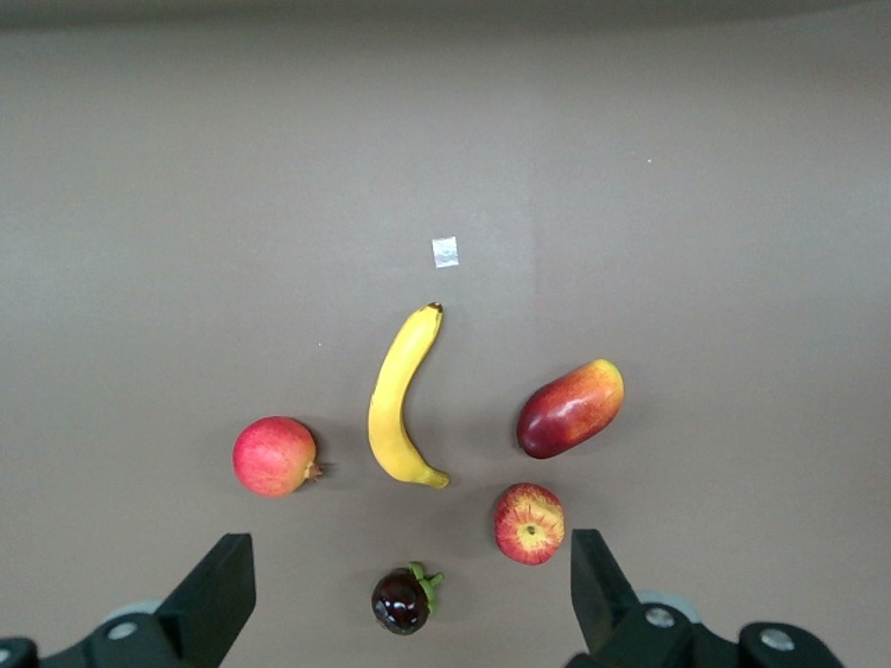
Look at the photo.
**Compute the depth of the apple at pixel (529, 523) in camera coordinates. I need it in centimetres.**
roughly 50.6 cm

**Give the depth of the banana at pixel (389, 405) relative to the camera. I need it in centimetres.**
roughly 53.6 cm

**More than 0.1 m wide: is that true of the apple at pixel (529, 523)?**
no

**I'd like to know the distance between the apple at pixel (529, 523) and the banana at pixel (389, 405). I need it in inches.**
roughly 6.9 in

